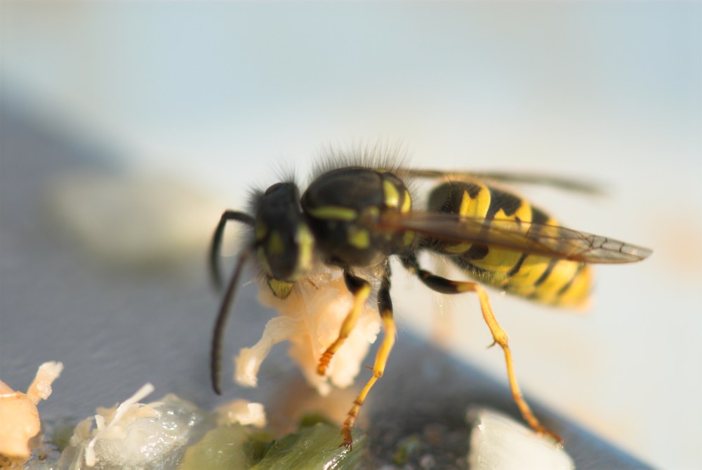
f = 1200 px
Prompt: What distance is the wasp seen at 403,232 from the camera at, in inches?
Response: 1.5 inches.

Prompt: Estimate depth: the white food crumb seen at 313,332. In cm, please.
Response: 3.8 centimeters.

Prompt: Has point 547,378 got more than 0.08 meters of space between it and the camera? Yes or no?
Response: No.

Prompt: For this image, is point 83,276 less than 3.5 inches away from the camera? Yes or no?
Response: Yes.

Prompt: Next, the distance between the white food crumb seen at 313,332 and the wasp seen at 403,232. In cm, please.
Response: 0.4 centimeters.

